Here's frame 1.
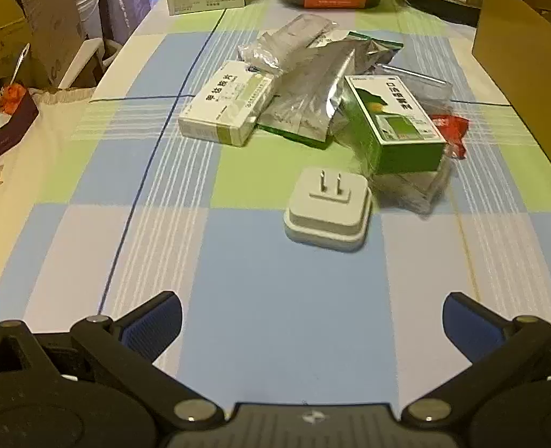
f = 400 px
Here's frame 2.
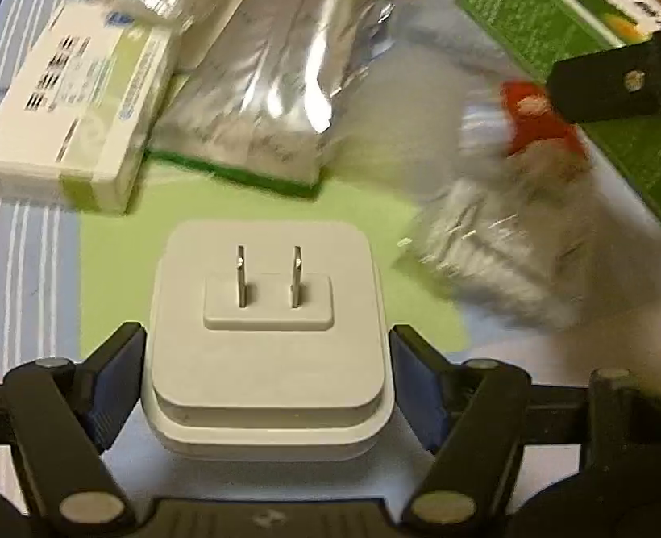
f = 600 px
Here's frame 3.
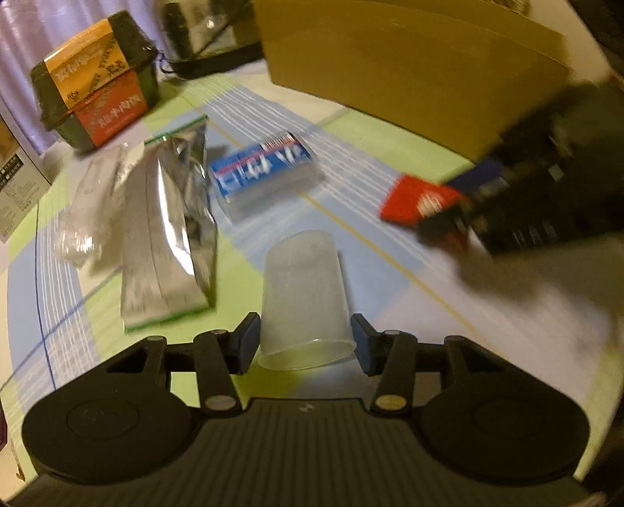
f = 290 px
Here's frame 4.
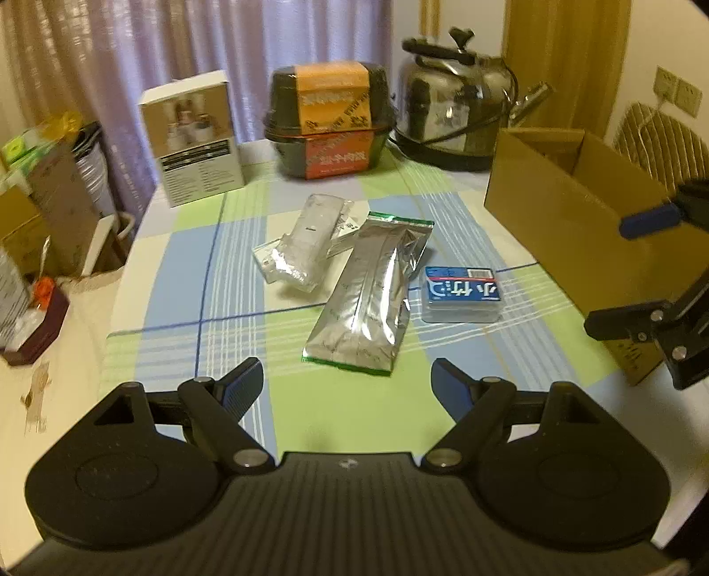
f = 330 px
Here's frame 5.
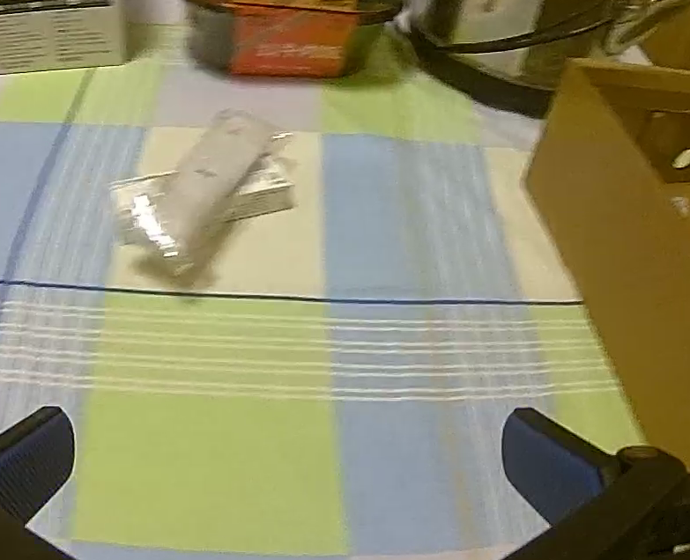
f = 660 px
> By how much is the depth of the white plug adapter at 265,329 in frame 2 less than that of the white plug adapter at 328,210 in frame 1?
16.0 cm
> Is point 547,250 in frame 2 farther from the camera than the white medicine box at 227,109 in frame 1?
nope
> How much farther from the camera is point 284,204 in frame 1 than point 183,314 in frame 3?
15.5 cm
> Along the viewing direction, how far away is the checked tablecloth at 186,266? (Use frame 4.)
approx. 37.7 cm
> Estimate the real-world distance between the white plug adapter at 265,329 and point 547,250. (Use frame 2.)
approx. 13.8 cm
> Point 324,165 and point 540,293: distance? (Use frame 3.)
approx. 20.9 cm
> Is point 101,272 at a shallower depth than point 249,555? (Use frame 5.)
nope
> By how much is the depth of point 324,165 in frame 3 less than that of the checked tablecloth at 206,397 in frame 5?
12.2 cm
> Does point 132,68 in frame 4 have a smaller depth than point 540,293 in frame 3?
nope
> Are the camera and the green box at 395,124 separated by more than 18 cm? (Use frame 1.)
yep
